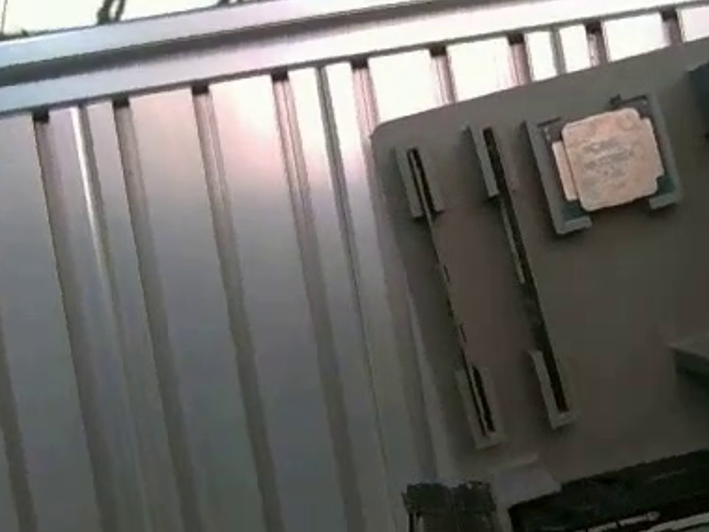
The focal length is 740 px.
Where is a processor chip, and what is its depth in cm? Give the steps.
Pixel: (616, 168)
Opposite edges: (570, 169), (657, 147)
Size in the image = √((657 − 570)² + (169 − 147)²) = 90 px
Actual size ≈ 4.3 cm
Depth = focal length × actual size / size in the image = 740 × 4.3 / 90 = 35.4 cm
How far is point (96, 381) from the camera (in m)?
0.360
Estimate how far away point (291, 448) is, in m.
0.362
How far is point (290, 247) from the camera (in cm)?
36.5
